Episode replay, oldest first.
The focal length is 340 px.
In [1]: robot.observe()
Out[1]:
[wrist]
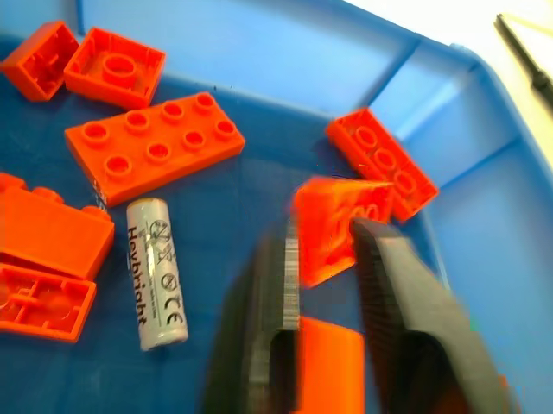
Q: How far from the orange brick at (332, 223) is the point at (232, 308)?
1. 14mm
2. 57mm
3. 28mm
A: 2
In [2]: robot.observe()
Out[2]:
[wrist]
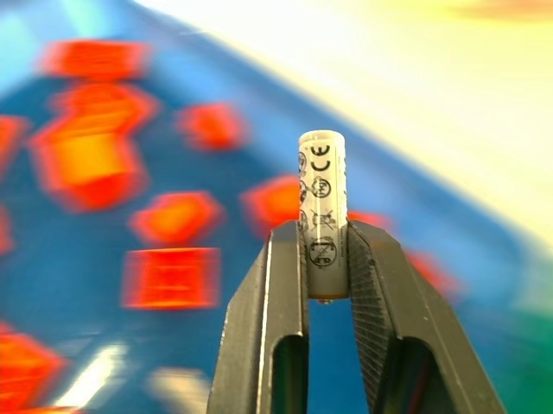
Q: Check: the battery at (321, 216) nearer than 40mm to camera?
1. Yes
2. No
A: 2
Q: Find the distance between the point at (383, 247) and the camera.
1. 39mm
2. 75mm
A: 2
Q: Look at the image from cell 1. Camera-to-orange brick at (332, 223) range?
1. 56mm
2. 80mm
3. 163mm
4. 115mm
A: 4
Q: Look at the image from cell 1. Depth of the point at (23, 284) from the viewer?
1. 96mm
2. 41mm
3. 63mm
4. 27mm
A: 1
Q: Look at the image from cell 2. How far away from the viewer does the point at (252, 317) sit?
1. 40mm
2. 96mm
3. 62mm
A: 3
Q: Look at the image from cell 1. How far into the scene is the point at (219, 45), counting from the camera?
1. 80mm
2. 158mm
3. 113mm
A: 2
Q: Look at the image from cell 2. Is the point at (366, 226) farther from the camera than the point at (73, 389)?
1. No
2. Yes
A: 1
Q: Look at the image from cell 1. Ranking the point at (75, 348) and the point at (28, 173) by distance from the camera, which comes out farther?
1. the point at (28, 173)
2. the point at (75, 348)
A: 1
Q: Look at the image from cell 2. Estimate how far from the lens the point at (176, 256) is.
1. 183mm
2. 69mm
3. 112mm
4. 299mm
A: 1
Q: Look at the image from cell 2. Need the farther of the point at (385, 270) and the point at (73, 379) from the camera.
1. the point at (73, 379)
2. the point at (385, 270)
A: 1
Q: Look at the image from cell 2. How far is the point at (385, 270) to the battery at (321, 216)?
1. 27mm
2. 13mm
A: 1
